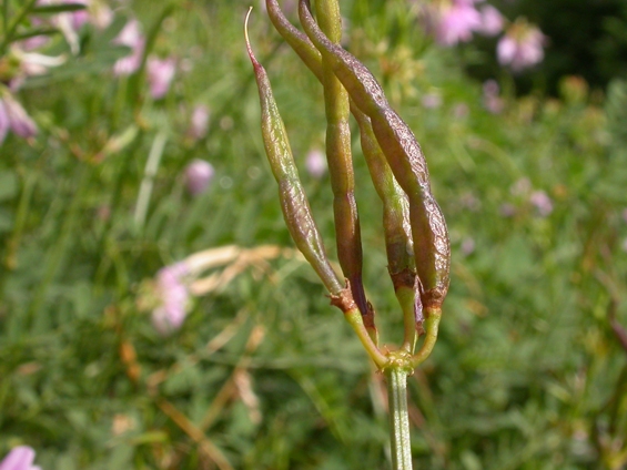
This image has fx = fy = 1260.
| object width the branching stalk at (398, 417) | 0.2 cm. |
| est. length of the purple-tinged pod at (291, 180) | 3.3 cm. |
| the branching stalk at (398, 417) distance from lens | 13.3 cm. |
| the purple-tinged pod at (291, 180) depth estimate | 14.2 cm. |
